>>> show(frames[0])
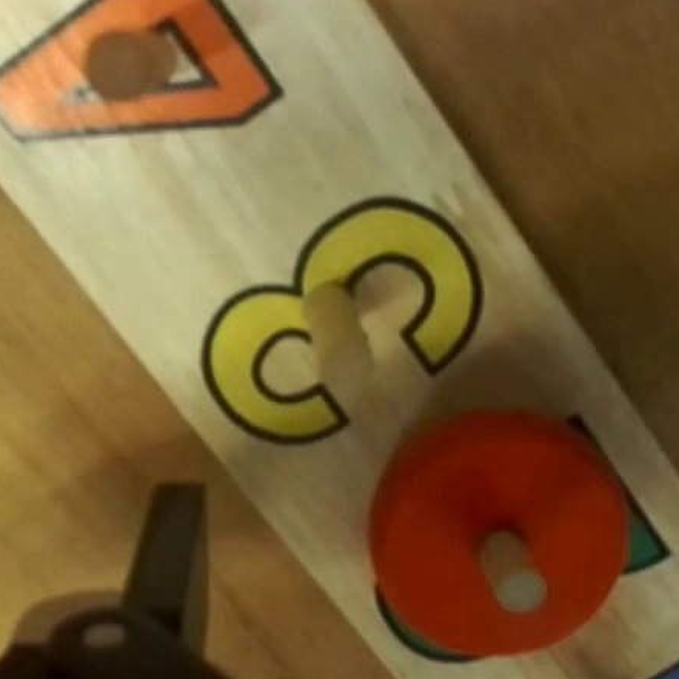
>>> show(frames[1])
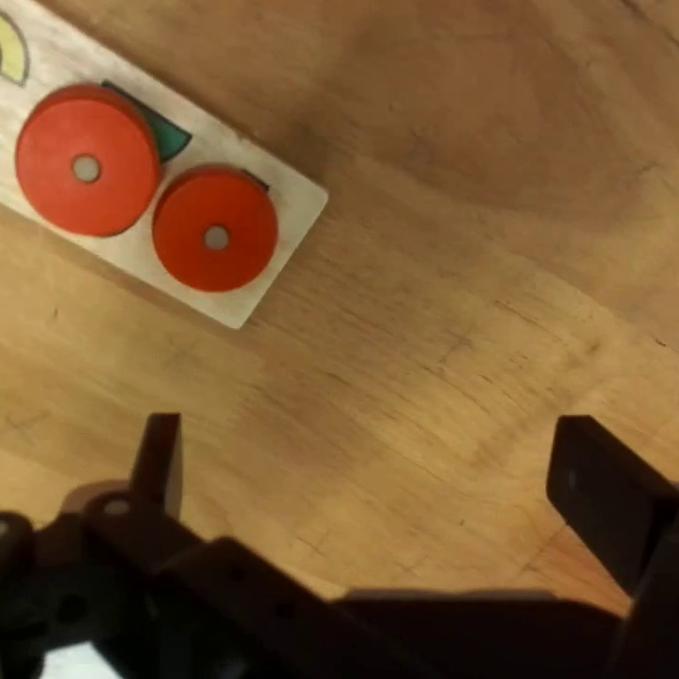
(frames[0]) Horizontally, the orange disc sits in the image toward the right.
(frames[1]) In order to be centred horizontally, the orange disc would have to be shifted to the right.
